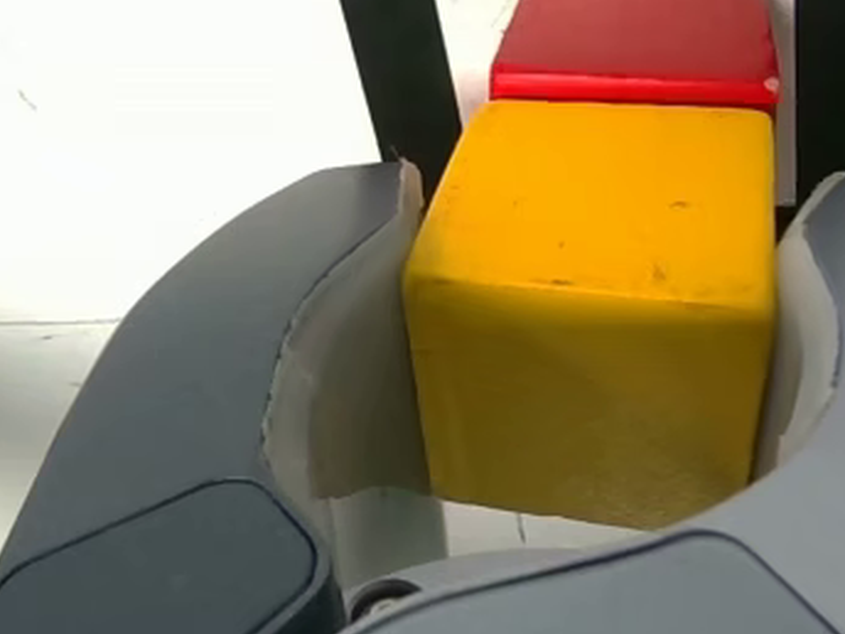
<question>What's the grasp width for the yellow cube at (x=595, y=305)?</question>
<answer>about 0.040 m</answer>
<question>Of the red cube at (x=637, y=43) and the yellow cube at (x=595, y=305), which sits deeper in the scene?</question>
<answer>the red cube</answer>
